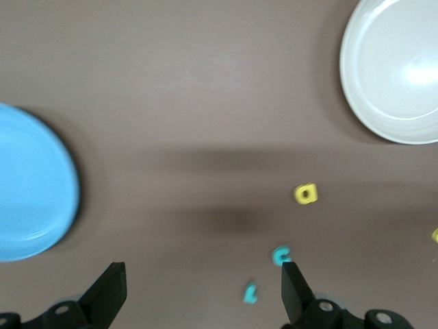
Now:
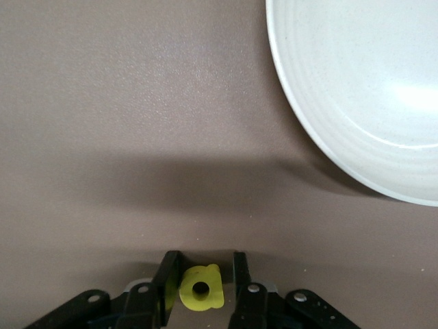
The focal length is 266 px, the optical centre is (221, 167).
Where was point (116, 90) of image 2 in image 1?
[271, 109]
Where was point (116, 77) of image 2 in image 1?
[271, 103]
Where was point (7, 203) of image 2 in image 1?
[228, 164]
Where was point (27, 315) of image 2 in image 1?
[237, 213]
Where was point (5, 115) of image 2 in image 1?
[226, 126]
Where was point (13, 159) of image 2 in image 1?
[229, 144]
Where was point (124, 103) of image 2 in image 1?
[275, 114]
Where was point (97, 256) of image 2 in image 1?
[266, 184]
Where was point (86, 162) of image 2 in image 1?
[260, 142]
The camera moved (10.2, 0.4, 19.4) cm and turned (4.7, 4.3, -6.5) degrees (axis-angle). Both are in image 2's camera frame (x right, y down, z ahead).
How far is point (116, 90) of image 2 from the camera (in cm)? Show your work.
Same point in image 1: (271, 109)
Lens distortion: small
Corrected for the turn = (271, 109) rotated by (-4.7, -4.3, 6.5) degrees = (255, 137)
Parallax in x = 255 - 116 = 139 px
Pixels from centre = 255 - 221 = 34 px
Depth = (focal length * move right - pixels from centre * move ahead) / parallax = (266 * 10.2 - 34 * 19.4) / 139 = (2713.2 - 659.6) / 139 = 2053.6 / 139 = 14.8 cm
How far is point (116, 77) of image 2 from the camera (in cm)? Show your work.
Same point in image 1: (271, 103)
Lens distortion: small
Corrected for the turn = (271, 103) rotated by (-4.7, -4.3, 6.5) degrees = (256, 131)
Parallax in x = 256 - 116 = 140 px
Pixels from centre = 256 - 221 = 35 px
Depth = (focal length * move right - pixels from centre * move ahead) / parallax = (266 * 10.2 - 35 * 19.4) / 140 = (2713.2 - 679) / 140 = 2034.2 / 140 = 14.5 cm
